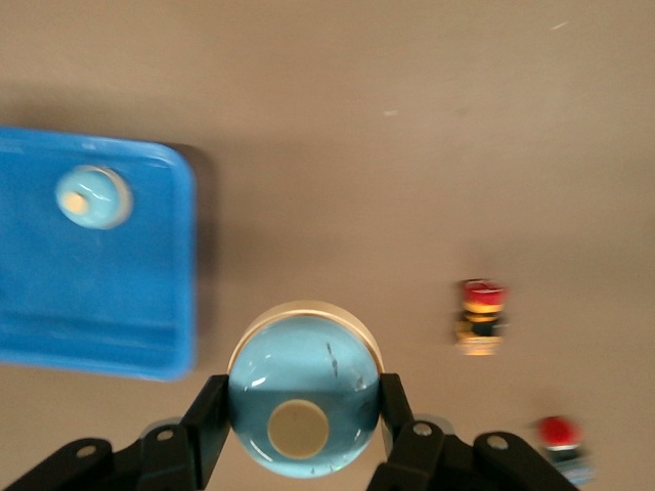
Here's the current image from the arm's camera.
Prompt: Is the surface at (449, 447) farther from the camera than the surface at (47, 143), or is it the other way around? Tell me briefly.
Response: The more distant is the surface at (47, 143).

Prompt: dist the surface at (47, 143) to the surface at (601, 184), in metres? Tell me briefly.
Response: The distance is about 0.545 m.

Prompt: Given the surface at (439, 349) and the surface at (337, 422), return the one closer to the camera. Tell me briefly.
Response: The surface at (337, 422) sits closer.

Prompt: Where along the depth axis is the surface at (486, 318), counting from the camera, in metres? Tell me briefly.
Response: The surface at (486, 318) sits about 0.414 m away.

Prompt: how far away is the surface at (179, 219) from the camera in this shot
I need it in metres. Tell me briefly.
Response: About 0.392 m from the camera.

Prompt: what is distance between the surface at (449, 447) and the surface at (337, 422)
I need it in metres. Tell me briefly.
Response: It comes to 0.038 m.

